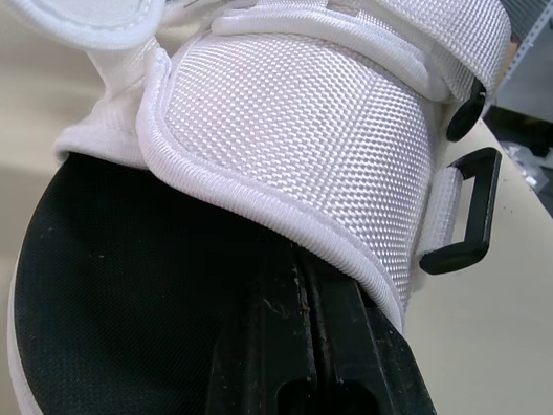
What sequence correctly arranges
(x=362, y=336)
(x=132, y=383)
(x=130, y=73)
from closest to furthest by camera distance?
(x=362, y=336) < (x=132, y=383) < (x=130, y=73)

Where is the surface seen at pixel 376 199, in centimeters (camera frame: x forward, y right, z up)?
(8.3, 2.0, 0.1)

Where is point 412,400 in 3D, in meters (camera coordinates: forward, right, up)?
(0.057, 0.019, -0.027)

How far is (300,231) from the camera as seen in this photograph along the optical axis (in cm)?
7.0

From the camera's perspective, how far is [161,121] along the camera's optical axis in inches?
3.50

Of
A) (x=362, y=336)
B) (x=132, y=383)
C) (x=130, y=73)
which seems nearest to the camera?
(x=362, y=336)

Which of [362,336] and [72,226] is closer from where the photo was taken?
[362,336]

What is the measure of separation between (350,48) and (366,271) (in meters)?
0.058

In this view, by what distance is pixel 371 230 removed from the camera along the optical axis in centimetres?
7.8

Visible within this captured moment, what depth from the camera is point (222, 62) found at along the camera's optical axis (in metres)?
0.102

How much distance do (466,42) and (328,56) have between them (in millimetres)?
41

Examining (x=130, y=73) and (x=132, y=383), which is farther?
(x=130, y=73)

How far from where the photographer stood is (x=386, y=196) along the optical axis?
8.6cm

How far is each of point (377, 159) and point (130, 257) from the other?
6.4 centimetres

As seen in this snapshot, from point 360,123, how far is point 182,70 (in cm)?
4.6

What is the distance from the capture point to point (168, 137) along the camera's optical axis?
3.32 inches

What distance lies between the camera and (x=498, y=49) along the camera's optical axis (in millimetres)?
115

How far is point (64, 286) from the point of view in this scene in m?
0.093

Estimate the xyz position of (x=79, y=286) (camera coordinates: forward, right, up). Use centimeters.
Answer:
(9.4, -4.7, -1.9)

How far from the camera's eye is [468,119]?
0.124m

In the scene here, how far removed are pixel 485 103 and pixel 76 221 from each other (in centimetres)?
12.0

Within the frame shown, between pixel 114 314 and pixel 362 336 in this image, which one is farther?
pixel 114 314

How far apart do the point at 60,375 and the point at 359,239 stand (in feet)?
0.214
